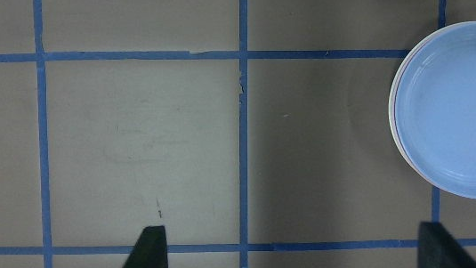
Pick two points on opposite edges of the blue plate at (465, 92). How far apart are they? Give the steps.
Actual size ≈ 20.4 cm
Edges: (464, 23), (464, 196)
Size in pixels = 196 - 23 = 173 px
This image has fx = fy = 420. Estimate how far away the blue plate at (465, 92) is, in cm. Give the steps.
Depth = focal length · actual size / size in pixels = 420 · 20.4 / 173 = 49.5 cm
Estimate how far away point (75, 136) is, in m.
0.51
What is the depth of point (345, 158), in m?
0.52
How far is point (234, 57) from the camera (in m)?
0.50
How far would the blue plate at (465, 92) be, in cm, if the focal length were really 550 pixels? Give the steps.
Depth = focal length · actual size / size in pixels = 550 · 20.4 / 173 = 64.9 cm
